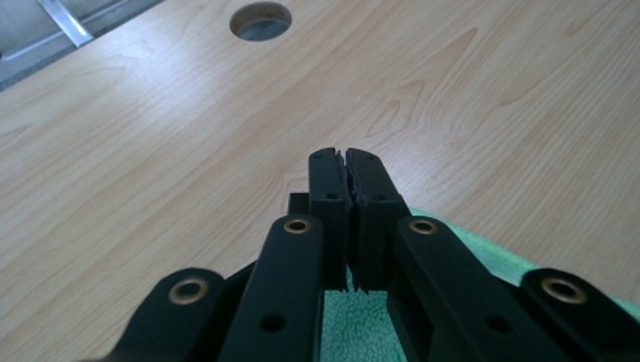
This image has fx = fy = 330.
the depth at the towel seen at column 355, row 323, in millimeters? approx. 149 millimeters
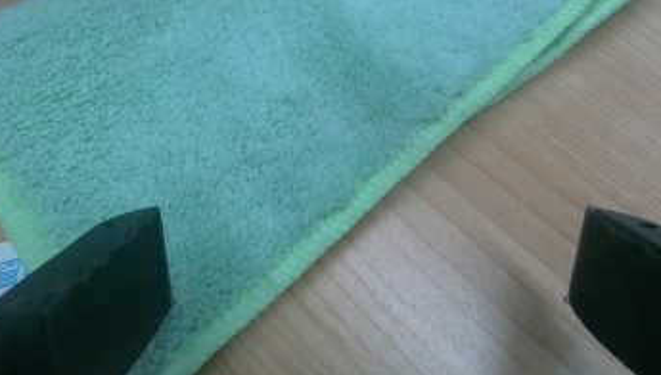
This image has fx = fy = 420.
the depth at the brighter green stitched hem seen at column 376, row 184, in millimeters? approx. 116 millimeters
